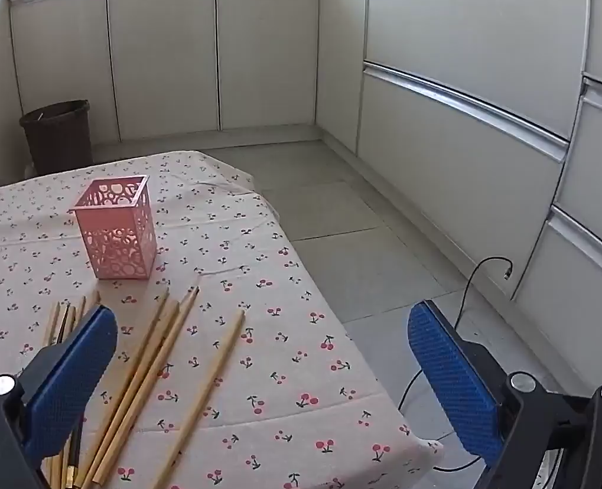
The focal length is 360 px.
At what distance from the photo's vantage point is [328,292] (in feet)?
2.54

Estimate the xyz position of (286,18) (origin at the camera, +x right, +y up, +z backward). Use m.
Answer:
(-0.038, 0.840, -1.174)

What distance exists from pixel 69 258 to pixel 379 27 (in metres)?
0.91

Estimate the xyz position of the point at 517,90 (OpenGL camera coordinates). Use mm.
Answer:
(380, 249, -504)

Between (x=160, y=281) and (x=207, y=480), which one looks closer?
(x=207, y=480)

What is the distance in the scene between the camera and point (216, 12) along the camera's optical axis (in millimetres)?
1081

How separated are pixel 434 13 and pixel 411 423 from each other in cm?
79.3

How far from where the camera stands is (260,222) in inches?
20.05

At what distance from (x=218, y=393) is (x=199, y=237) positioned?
0.775 ft

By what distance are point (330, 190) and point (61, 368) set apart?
1.08 meters

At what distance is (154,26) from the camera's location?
1037mm

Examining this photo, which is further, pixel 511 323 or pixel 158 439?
pixel 511 323

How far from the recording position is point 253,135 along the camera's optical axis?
142.6cm

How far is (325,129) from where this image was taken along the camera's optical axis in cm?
141.1

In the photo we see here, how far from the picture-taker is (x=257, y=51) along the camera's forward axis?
1.22 metres

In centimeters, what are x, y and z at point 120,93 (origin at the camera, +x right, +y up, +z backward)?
(-66.1, 55.0, -113.9)

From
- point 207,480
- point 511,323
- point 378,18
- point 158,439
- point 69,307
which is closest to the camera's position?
point 207,480

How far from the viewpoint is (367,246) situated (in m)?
0.90

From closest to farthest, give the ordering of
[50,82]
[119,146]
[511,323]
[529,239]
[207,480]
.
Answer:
[207,480] < [529,239] < [511,323] < [50,82] < [119,146]

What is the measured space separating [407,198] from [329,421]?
762 millimetres

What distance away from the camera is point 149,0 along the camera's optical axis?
0.97 meters

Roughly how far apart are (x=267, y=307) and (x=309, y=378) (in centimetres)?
9.8

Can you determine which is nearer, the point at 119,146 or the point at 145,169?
the point at 145,169
